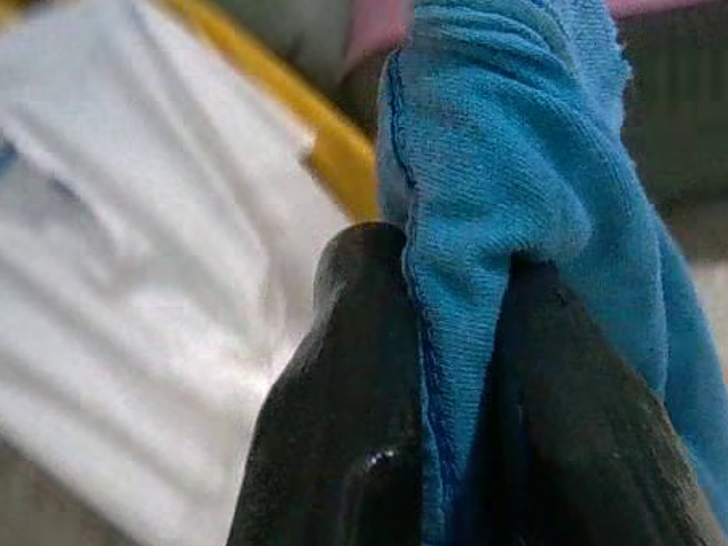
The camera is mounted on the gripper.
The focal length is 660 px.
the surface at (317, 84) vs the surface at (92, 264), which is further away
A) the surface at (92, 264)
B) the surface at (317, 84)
B
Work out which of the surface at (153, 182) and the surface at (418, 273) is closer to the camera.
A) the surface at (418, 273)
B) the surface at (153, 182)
A
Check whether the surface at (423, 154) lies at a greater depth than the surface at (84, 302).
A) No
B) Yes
A
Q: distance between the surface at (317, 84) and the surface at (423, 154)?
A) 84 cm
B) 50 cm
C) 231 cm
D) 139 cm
A
